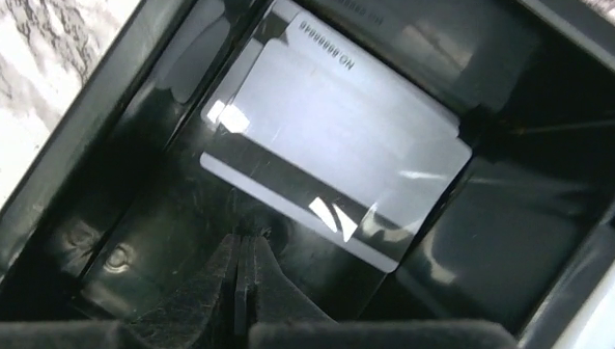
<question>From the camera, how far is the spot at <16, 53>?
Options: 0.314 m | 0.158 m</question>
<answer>0.158 m</answer>
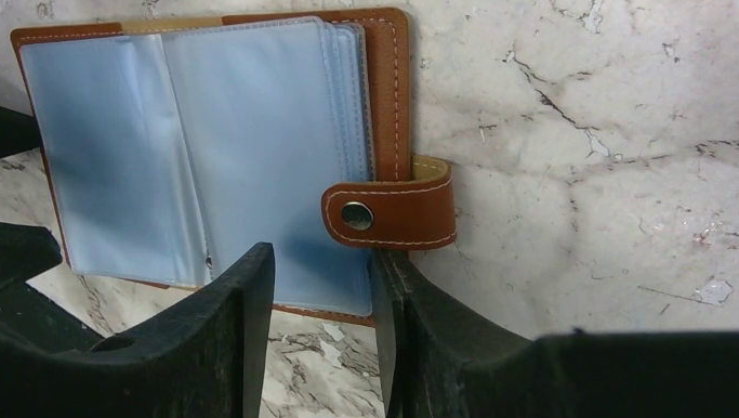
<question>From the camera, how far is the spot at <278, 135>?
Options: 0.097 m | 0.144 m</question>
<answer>0.144 m</answer>
